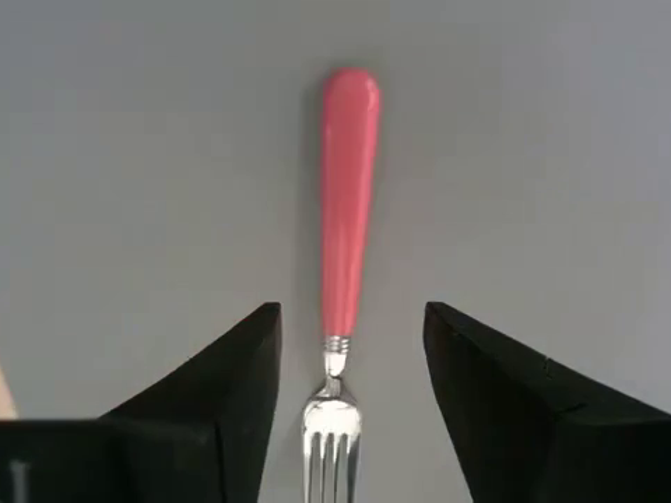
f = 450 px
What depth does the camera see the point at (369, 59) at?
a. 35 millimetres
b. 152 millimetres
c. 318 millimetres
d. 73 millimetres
b
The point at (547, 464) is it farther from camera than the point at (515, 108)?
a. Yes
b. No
b
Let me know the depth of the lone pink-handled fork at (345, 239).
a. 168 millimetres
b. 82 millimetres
a
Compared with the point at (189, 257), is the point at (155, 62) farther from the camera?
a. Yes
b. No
b
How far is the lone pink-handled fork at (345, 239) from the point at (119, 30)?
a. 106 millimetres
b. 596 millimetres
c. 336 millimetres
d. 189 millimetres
a
